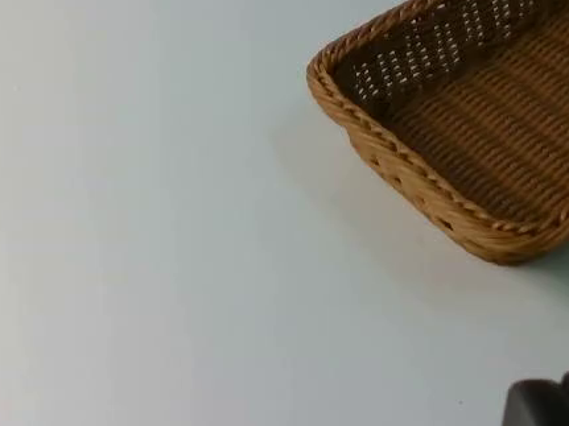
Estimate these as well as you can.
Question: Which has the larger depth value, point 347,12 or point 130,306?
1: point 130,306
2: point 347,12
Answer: 2

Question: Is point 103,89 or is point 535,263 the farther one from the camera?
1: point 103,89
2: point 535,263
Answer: 1

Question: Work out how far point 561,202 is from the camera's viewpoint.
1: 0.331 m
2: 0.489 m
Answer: 2

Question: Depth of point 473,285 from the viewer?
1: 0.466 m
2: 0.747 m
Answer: 1

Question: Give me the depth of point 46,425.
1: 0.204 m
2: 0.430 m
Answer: 2

